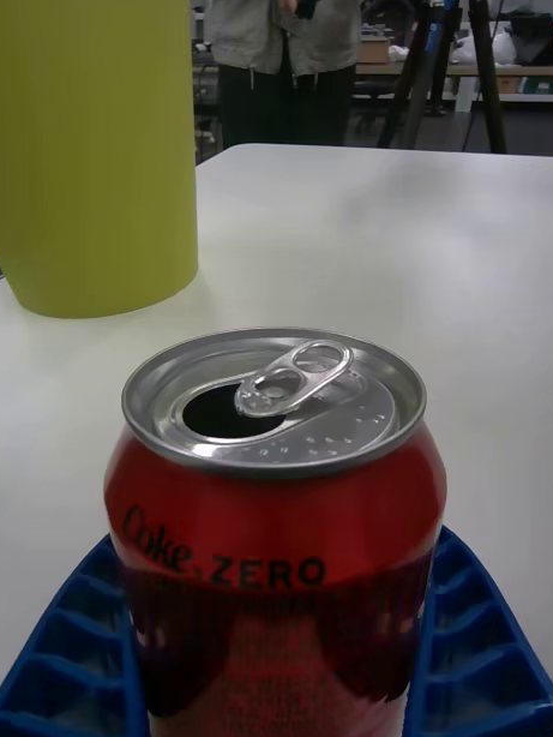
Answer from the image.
**depth of the spot at pixel [58, 586]
Roughly is fine.**
192 millimeters

**The spot at pixel [461, 448] — depth? Roughly is fine.**
249 millimeters

**How far off is the spot at pixel [522, 507] from whoever took this picture? Roughly is fine.**
219 millimeters

**i need the depth for the spot at pixel [509, 384]
Roughly is fine.**
291 millimeters

**Which would the camera see as farther away: the spot at pixel [66, 453] or the spot at pixel [182, 96]?**
The spot at pixel [182, 96]

**Judging from the image, how far is the spot at pixel [461, 448] from the spot at pixel [58, 586]? Roughly is fine.**
201 millimeters

**Judging from the image, how far is the spot at pixel [522, 507] from the spot at pixel [509, 384]? Roughly is fine.**
95 millimeters

